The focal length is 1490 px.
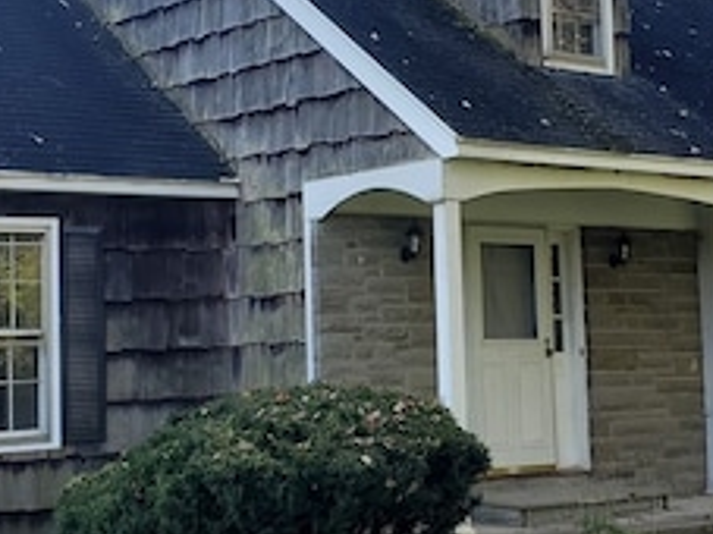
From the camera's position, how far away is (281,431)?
8.23m

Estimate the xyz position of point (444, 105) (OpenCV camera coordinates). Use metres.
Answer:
(0.54, -1.00, 9.15)

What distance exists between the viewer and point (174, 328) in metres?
10.6

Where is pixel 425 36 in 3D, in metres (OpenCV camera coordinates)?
(0.48, -1.60, 10.30)

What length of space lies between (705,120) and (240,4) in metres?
3.54

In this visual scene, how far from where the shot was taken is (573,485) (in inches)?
447

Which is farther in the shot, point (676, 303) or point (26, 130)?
point (676, 303)

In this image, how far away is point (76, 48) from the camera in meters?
11.9

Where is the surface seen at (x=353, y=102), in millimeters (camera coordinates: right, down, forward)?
(-19, -1083, 9781)

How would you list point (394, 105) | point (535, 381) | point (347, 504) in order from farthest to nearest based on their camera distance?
point (535, 381) → point (394, 105) → point (347, 504)

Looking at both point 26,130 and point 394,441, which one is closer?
point 394,441

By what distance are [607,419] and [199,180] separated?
379cm

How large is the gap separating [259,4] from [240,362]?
2567 millimetres

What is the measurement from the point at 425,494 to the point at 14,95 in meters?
4.50

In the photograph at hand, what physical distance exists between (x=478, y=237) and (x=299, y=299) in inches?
68.8

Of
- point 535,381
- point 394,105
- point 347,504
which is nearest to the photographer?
point 347,504

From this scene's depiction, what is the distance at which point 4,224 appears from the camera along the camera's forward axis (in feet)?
32.1

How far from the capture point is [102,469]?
9.45 metres

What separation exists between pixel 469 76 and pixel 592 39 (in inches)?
67.1

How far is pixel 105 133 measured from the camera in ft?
35.1

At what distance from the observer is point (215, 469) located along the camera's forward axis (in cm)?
786

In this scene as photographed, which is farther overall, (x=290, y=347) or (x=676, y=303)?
(x=676, y=303)

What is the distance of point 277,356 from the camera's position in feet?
34.2
